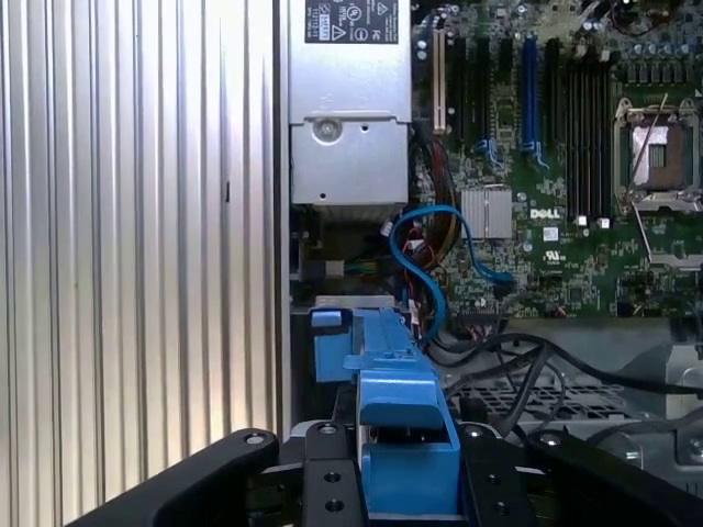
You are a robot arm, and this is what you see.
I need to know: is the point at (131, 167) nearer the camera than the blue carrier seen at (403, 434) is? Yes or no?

no

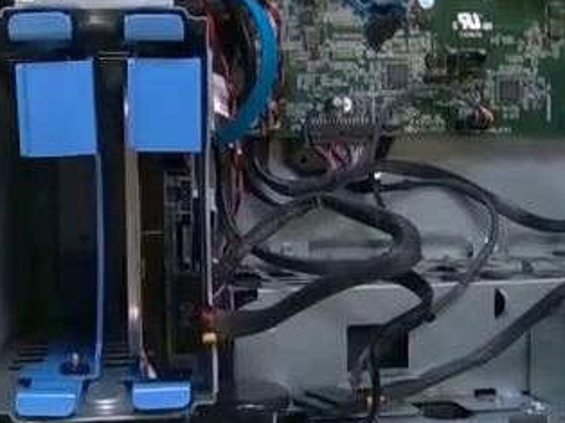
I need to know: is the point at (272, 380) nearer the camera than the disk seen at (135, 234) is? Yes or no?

no

